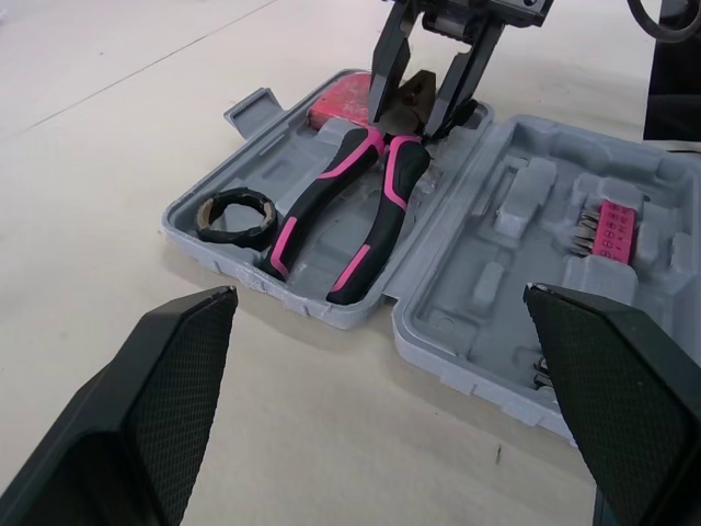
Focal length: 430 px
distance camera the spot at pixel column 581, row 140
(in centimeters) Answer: About 27.0 centimeters
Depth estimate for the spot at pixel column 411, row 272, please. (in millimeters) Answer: About 196 millimeters
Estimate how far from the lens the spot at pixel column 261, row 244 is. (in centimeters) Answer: About 22.5 centimeters
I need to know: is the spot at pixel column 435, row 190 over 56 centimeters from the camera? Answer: No
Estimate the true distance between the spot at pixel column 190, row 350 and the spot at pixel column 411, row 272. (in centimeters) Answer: About 13.4 centimeters
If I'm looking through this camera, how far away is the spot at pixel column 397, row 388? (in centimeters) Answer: About 19.1 centimeters
